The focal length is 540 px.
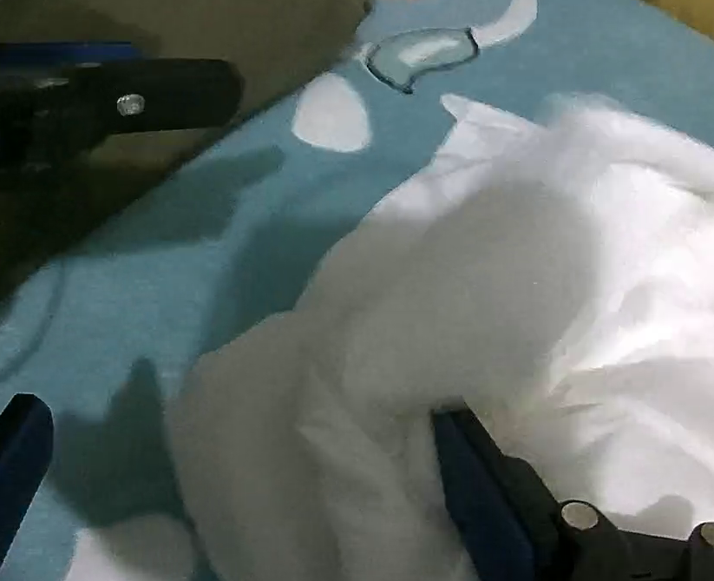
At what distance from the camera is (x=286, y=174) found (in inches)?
9.58

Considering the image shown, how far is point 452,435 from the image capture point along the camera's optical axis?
10.9 cm

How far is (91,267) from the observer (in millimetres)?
205

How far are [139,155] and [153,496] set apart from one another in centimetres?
15.5

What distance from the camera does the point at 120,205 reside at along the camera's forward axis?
8.94 inches

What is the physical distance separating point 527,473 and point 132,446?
0.124 m

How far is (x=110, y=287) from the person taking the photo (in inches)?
7.83

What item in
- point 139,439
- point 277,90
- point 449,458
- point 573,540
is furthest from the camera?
point 277,90

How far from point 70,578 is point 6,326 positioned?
0.367 feet

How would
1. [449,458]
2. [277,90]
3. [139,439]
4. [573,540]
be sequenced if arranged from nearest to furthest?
[573,540] < [449,458] < [139,439] < [277,90]

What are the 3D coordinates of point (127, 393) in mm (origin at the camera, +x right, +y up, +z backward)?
(-78, -37, -170)

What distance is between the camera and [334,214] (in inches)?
8.83

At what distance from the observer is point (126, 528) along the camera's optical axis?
0.458ft

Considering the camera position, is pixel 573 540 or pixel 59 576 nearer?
pixel 573 540

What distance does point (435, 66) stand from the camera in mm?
303

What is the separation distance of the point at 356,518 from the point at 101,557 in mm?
85

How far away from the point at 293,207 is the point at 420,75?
0.133 meters

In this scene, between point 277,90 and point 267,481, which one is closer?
point 267,481

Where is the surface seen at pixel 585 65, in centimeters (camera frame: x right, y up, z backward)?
(16.3, 14.6, -31.9)

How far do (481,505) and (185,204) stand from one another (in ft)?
0.616

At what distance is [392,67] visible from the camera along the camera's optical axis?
30.3cm

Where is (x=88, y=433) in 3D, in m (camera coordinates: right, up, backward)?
(-0.088, -0.050, -0.159)

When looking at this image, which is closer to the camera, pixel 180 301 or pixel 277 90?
pixel 180 301
